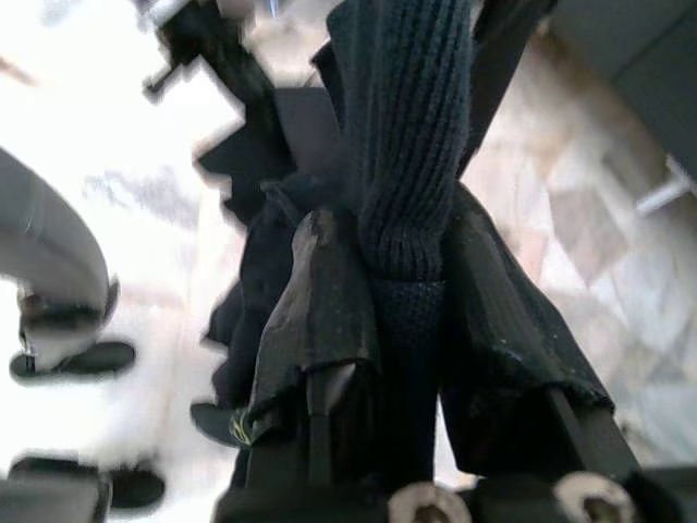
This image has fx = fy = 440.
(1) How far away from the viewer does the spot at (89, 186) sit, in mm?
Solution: 952 millimeters
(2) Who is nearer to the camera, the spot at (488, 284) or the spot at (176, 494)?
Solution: the spot at (488, 284)
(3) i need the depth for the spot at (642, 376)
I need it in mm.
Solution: 1125 millimeters
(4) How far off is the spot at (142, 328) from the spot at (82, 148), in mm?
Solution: 439 millimeters
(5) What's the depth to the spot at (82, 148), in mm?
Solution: 981 millimeters
